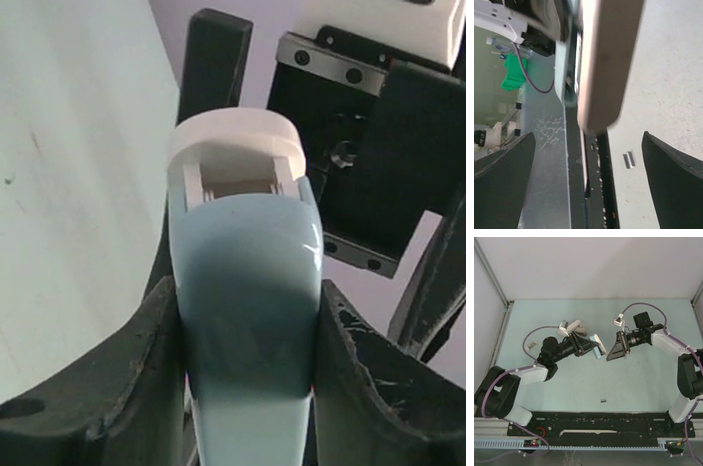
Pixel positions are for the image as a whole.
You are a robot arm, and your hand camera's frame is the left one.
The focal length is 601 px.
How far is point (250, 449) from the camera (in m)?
0.144
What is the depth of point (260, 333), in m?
0.121
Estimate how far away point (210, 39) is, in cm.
20.4
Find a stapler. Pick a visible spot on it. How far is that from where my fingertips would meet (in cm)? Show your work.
Where the fingertips would meet: at (250, 289), depth ≈ 14.9 cm
Stapler: at (241, 286), depth ≈ 11.4 cm
Ahead = object depth − fingertip depth = 11.4 − 14.9 = -3.5 cm
Right of the fingertips ≈ -0.1 cm
Down from the fingertips ≈ -0.5 cm
Distance = √(ahead² + right² + down²) = √((-3.5)² + (-0.1)² + (-0.5)²) = 3.5 cm
